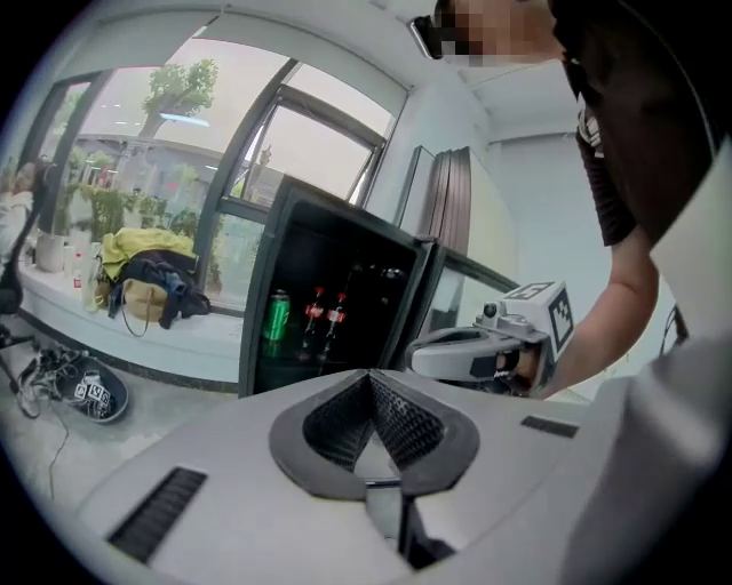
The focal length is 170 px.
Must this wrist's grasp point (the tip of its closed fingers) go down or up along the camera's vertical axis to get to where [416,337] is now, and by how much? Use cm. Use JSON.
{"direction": "down", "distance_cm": 7.4}

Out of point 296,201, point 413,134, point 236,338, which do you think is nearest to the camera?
point 296,201

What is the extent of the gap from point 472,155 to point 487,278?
841mm

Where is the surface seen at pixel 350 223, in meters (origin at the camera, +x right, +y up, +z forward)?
(-0.033, 0.138, 0.340)

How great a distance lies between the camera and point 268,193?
947mm

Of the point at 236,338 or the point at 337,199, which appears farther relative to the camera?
the point at 236,338

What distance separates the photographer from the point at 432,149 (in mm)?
983

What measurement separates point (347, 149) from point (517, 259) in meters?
1.612

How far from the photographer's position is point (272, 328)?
0.434 meters

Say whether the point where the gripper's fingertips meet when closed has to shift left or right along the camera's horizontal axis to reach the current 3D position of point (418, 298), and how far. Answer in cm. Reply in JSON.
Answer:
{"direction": "right", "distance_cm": 12.7}

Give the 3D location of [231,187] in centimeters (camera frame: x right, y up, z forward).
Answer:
(-78.7, 59.8, 76.7)

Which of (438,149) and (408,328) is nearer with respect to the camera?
(408,328)

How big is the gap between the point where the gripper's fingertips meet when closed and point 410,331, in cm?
36.2

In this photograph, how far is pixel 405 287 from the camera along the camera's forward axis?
17.68 inches

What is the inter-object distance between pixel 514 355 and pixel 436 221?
873 mm

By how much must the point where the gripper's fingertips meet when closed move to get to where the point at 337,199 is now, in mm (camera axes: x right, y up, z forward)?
(-62, 226, 193)

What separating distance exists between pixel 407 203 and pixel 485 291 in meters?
0.681

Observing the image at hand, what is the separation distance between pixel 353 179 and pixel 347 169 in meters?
0.095

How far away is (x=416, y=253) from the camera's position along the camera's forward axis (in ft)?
1.411

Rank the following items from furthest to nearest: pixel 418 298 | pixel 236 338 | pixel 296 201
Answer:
pixel 236 338 → pixel 418 298 → pixel 296 201

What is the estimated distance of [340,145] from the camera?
3.494 feet

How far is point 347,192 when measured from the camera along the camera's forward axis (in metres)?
1.213

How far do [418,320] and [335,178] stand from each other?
1209 mm

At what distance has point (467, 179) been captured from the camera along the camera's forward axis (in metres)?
0.714

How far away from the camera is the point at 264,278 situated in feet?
0.904

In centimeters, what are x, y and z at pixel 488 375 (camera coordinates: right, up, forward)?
(11.2, -7.8, 12.9)
